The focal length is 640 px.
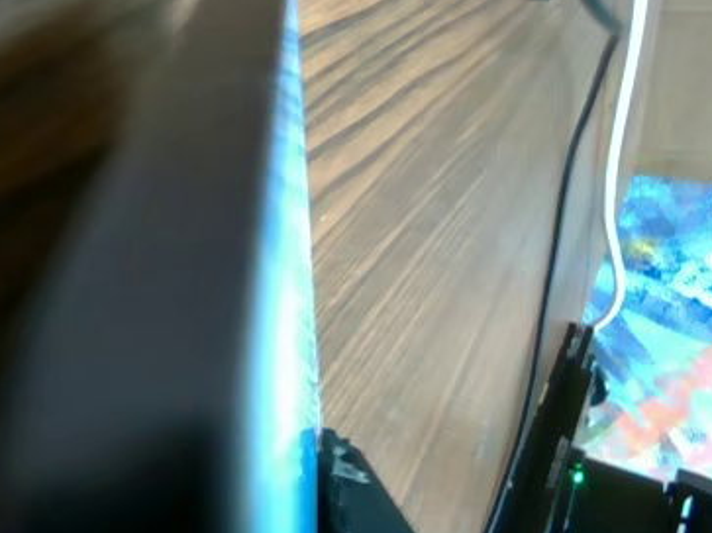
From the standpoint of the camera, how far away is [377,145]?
0.493 feet

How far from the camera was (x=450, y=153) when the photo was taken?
0.642ft

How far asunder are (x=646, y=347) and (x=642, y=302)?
0.307ft

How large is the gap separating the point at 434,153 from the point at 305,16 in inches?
3.15

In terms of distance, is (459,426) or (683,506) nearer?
(459,426)

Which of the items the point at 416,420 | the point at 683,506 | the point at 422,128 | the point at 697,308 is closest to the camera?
the point at 422,128

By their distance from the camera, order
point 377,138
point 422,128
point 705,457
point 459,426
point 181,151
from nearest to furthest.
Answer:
point 181,151
point 377,138
point 422,128
point 459,426
point 705,457

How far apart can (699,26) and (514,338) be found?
0.596 meters

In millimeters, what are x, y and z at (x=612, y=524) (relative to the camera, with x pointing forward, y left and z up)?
(413, -158, -160)

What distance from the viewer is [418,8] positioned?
0.154 m

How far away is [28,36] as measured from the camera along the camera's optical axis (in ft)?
0.216

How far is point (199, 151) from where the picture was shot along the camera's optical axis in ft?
0.205

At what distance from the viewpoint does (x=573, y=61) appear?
13.27 inches

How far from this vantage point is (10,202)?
68 millimetres

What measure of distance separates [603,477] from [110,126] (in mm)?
420

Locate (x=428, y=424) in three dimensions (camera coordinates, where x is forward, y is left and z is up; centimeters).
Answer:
(23.6, -2.6, -5.7)

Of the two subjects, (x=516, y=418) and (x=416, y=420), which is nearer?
(x=416, y=420)

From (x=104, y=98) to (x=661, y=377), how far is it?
115.9cm

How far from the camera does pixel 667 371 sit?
1076 mm

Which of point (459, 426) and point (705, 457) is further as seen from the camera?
point (705, 457)

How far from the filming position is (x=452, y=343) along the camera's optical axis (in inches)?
9.52

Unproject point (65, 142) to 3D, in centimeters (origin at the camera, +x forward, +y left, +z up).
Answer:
(7.3, 3.5, 1.5)

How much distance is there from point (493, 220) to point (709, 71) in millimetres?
668
